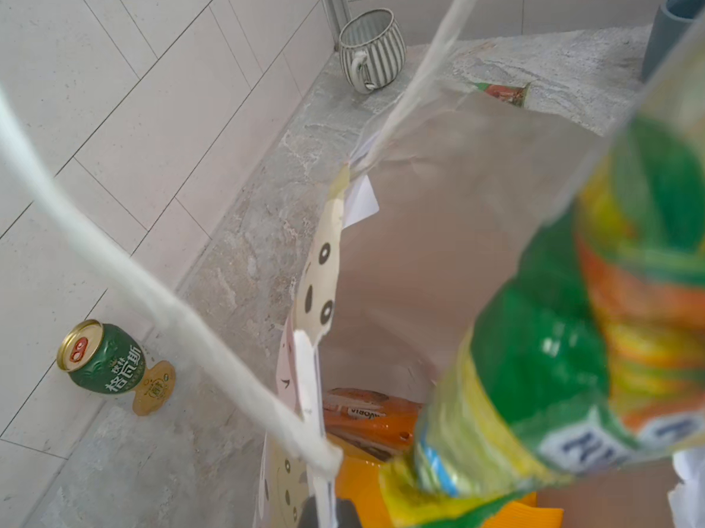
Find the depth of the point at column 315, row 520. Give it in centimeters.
8.0
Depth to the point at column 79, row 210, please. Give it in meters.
0.435
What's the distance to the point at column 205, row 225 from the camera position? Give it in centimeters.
59.4
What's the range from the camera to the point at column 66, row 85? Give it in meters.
0.409
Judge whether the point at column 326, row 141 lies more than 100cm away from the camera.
no
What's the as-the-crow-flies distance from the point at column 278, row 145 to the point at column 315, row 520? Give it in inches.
25.0
